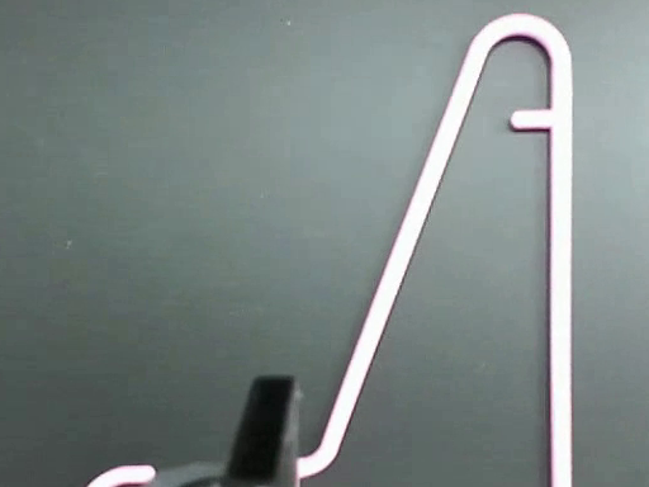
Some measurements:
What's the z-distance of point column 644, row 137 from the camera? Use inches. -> 13.6
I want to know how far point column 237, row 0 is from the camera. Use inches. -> 14.8
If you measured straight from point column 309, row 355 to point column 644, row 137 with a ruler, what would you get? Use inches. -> 6.0
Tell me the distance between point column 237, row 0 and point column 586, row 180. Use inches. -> 6.0
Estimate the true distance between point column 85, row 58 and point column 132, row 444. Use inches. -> 6.2
